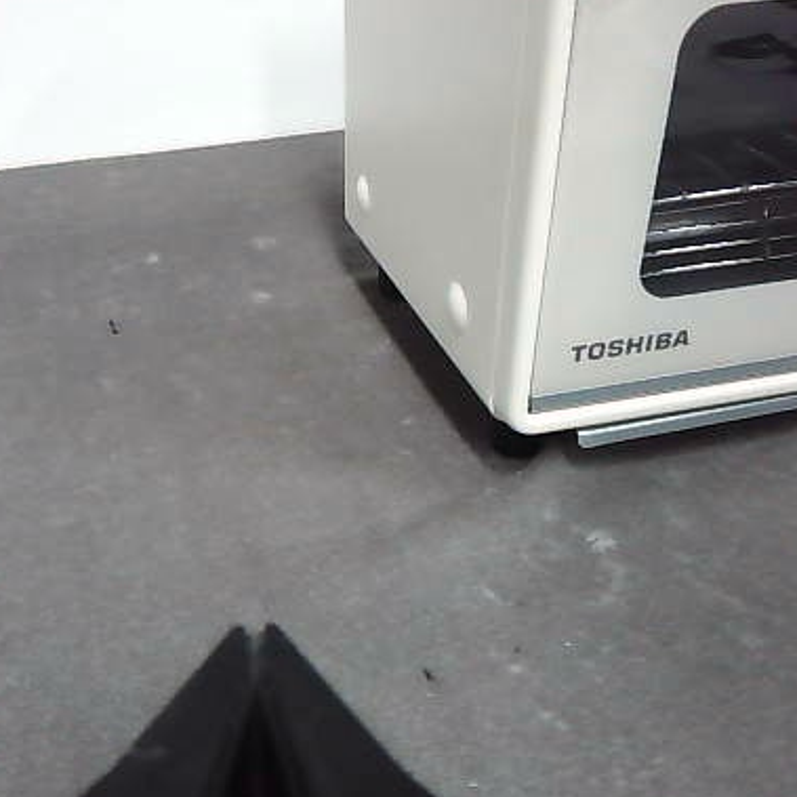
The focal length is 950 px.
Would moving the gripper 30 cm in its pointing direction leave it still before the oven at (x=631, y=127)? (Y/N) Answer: N
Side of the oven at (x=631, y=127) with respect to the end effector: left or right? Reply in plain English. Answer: Measured against the claw, the oven at (x=631, y=127) lies right.
